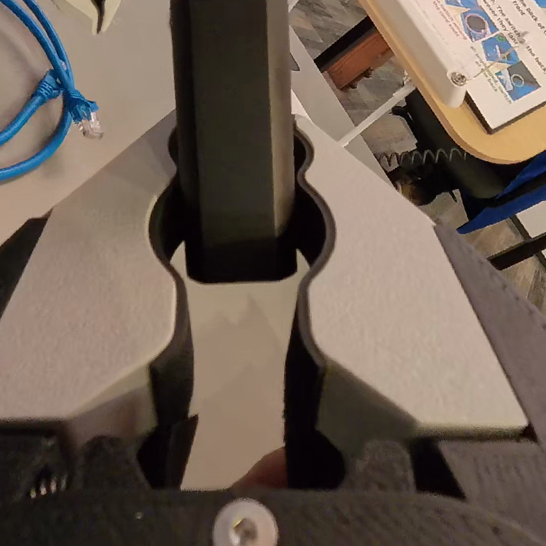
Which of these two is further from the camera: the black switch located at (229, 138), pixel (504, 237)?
Pixel (504, 237)
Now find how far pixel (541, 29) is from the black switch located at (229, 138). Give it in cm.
45cm
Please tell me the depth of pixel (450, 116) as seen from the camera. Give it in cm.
41cm
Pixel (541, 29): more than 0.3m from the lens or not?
Yes
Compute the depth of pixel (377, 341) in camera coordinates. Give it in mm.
77mm
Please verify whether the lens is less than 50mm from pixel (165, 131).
No
